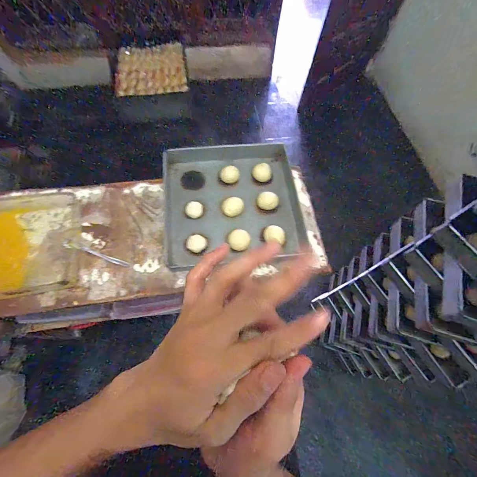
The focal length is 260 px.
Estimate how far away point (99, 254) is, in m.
0.74
